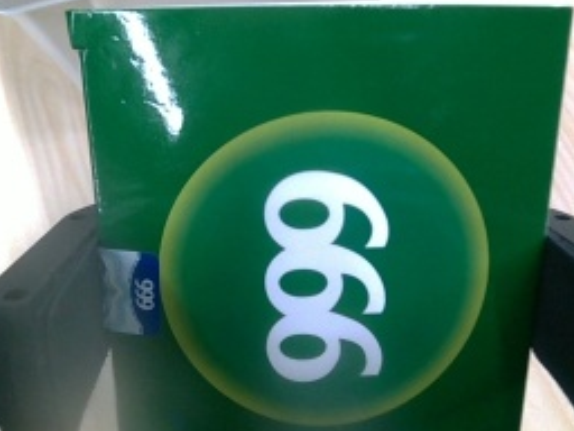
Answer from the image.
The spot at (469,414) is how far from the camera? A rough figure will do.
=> 9 cm
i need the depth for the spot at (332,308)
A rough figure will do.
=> 8 cm
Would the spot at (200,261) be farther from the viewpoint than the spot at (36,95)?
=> Nope
